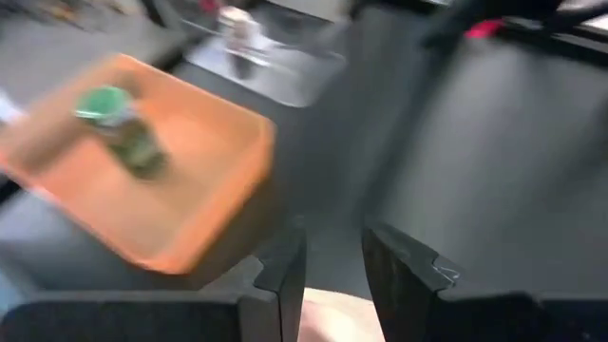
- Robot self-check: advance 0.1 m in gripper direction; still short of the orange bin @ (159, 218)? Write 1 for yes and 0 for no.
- 1
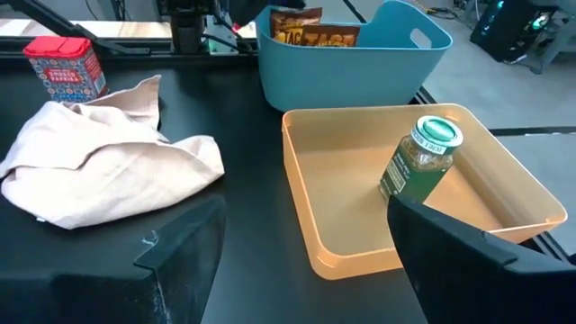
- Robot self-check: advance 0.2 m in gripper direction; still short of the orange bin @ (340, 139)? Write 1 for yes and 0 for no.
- 1
